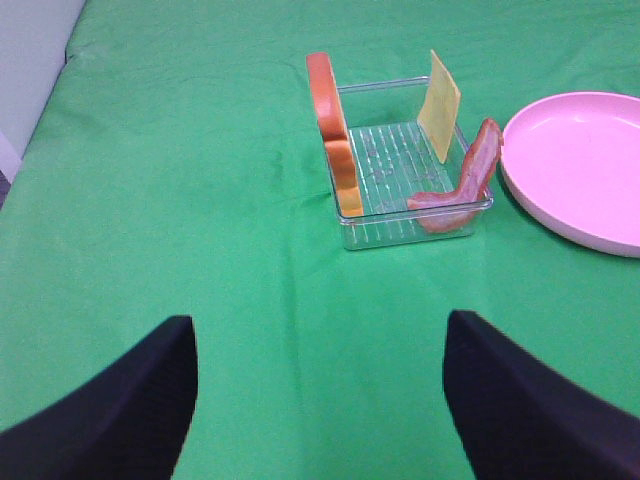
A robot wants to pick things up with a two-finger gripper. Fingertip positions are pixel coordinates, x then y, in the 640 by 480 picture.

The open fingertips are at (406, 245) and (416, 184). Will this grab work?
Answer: Yes

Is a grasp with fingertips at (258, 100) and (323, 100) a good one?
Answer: No

